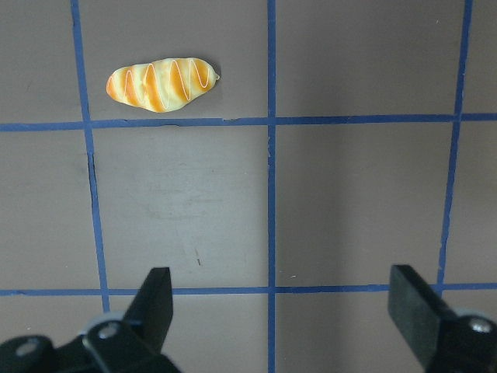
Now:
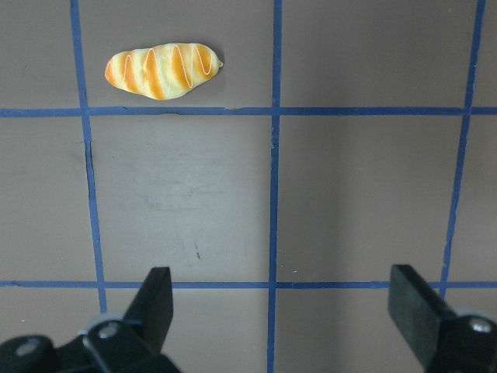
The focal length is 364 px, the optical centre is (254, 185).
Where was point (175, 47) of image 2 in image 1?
[174, 61]
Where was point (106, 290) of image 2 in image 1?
[110, 297]
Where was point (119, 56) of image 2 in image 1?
[120, 71]
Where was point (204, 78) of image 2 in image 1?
[202, 91]
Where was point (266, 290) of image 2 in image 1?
[266, 295]
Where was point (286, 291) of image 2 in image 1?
[285, 295]
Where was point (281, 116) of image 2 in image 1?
[277, 126]
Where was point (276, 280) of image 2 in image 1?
[275, 285]
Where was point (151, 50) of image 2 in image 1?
[151, 66]
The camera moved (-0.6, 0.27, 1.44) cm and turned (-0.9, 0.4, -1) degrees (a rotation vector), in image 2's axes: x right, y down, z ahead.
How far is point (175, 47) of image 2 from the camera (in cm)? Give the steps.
In image 1: (174, 61)
Lens distortion: small
With the camera's turn undone = (174, 61) rotated by (0.9, -0.4, 1) degrees = (173, 53)
Parallax in y = 53 - 47 = 6 px, too small to triangulate
Depth by eye ≈ 41.2 cm
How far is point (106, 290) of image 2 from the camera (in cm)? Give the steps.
In image 1: (110, 297)
Lens distortion: small
With the camera's turn undone = (110, 297) rotated by (0.9, -0.4, 1) degrees = (106, 289)
Parallax in y = 289 - 290 = -1 px, too small to triangulate
Depth by eye ≈ 51.6 cm
